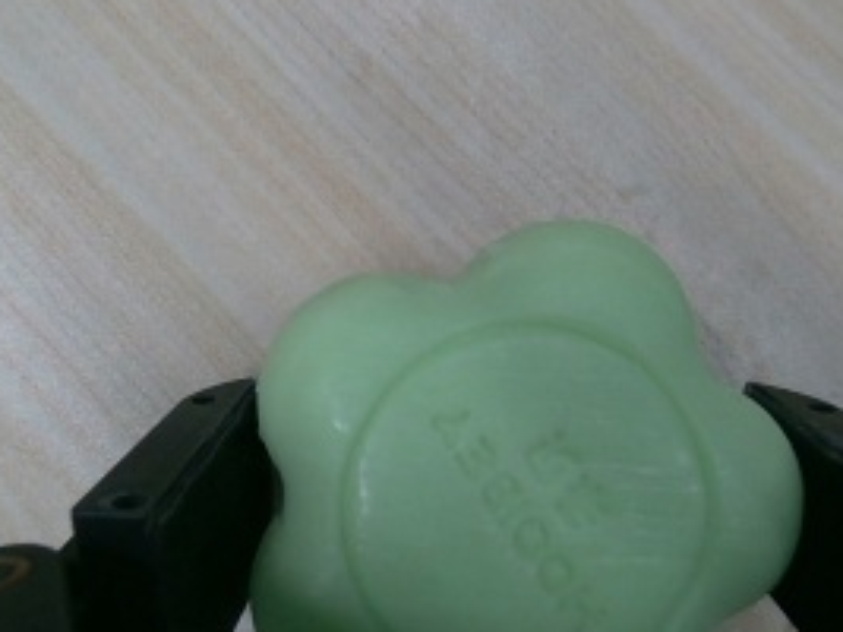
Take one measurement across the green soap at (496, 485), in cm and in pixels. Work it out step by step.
Real span ≈ 5.4 cm
Endpoints: (285, 485), (800, 485)
Span in pixels = 800 - 285 = 515 px
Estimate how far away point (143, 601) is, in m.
0.063
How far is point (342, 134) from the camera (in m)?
0.108
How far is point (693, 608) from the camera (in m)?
0.065
